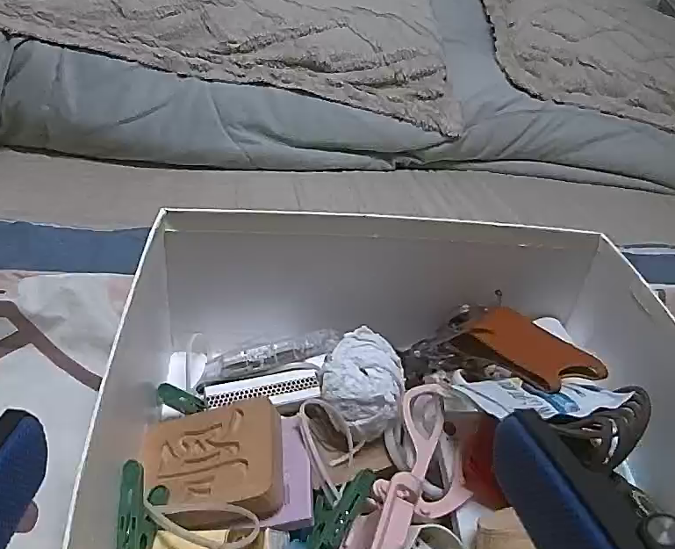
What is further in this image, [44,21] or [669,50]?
[669,50]

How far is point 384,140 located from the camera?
68.0 cm

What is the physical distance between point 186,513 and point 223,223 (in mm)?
169

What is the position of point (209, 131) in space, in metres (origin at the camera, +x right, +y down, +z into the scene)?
(-0.152, -0.172, 0.618)

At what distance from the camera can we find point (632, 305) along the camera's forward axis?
32.3cm

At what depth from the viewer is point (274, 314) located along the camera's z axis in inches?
14.11

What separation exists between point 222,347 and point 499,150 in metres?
0.542

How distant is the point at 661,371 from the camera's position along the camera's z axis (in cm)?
29.0

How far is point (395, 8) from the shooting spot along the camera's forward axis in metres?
0.720

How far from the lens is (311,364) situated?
12.35 inches

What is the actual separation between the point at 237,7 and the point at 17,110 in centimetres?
31.4

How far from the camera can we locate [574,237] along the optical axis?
35.8 centimetres

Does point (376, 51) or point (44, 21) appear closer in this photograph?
point (44, 21)

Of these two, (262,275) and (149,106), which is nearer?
(262,275)

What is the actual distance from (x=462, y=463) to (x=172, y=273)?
0.208 m

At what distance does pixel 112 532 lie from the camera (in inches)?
7.67

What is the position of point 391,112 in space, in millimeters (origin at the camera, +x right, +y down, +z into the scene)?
(73, -208, 676)

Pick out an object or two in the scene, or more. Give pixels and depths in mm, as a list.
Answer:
- green clip (129,511): 208 mm
- white box (358,275): 350 mm
- wooden block (212,456): 251 mm
- orange leather case (534,350): 311 mm
- grey duvet (182,116): 606 mm
